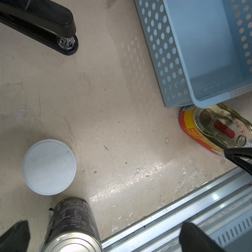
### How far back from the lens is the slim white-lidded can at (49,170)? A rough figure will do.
20 centimetres

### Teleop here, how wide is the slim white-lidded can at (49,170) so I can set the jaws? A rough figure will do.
6 centimetres

